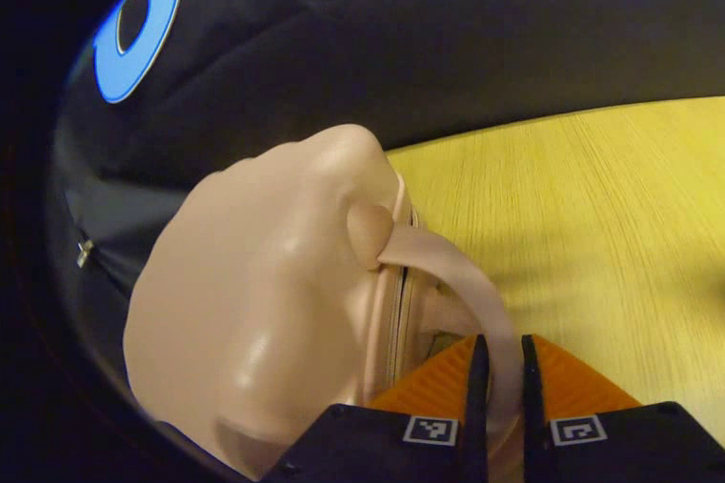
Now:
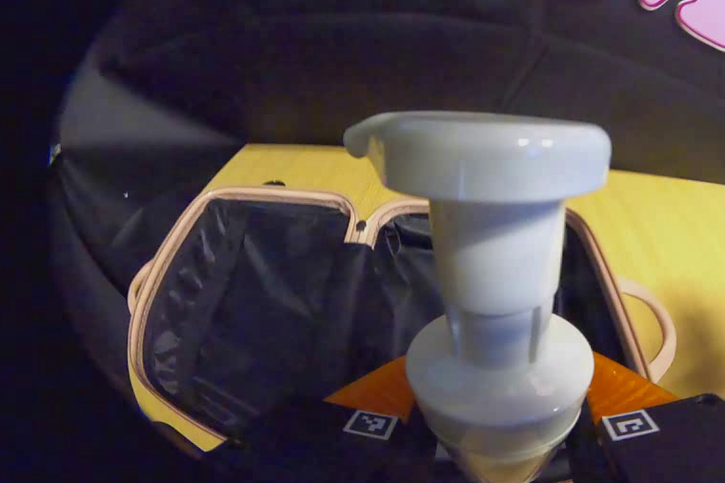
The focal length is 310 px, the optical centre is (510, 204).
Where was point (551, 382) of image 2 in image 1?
moved
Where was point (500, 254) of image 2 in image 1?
moved
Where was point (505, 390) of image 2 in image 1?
moved
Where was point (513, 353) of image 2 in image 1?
moved
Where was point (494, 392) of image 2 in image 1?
moved
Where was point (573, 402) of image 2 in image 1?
moved
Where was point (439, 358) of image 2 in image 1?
moved
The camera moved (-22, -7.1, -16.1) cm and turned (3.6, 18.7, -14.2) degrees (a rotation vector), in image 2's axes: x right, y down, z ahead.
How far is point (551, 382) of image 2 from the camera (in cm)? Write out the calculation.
Match in image 1: it moved, so can't triangulate
Depth ≈ 6.7 cm
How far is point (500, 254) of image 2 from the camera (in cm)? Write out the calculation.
Match in image 1: it moved, so can't triangulate
Depth ≈ 5.4 cm
